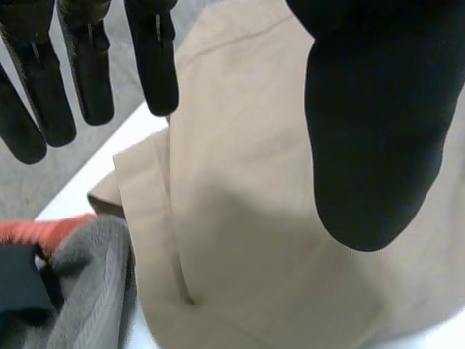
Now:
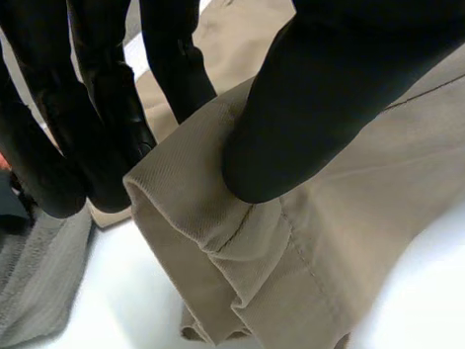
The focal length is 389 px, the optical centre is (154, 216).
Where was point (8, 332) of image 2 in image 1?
out of view
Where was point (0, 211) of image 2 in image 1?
[17, 305]
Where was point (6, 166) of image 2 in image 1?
[28, 237]
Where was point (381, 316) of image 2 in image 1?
out of view
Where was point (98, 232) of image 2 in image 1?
[134, 318]
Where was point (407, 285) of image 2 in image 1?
out of view
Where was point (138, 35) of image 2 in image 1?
hidden
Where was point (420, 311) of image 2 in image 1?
out of view
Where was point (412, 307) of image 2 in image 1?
out of view
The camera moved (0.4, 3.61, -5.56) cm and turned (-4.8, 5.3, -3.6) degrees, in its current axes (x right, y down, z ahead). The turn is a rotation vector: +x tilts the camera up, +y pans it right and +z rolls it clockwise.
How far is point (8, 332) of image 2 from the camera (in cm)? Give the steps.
Same point in image 1: out of view, so can't triangulate
Estimated depth ≈ 28.6 cm
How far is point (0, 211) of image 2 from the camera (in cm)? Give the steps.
Same point in image 1: (17, 305)
Lens distortion: small
Without the rotation = (17, 305) rotated by (4.8, -5.3, 3.6) degrees = (-27, 264)
Shift in y = 264 - 211 = 53 px
Pixels from centre = 264 - 216 = 48 px
Depth = (focal length * move down - pixels from centre * move ahead) / shift = (389 * 3.61 - 48 * (-5.56)) / 53 = (1404.29 - (-266.88)) / 53 = 1671.17 / 53 = 31.5 cm
